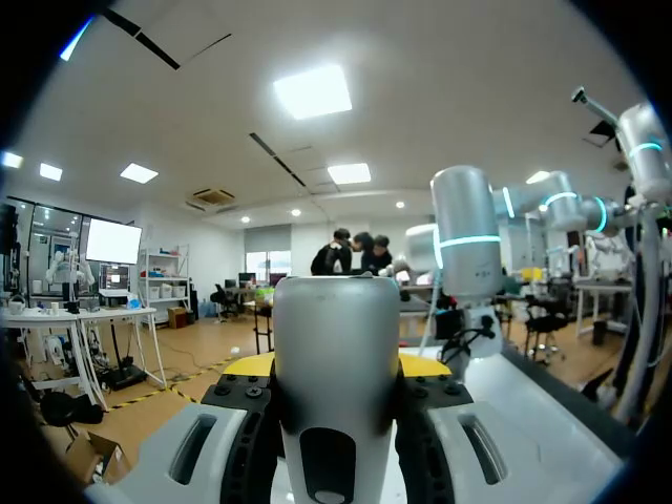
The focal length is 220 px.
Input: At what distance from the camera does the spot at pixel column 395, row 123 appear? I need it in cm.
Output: It's about 207.6 cm away.
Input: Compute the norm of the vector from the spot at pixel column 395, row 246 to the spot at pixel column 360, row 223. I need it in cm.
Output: The distance is about 96.5 cm.
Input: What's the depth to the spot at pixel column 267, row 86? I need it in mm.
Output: That's 1427 mm.
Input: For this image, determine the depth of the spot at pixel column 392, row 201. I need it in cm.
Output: It's 435.1 cm away.
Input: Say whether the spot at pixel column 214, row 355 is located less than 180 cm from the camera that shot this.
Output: no
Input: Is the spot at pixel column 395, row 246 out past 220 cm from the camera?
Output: yes
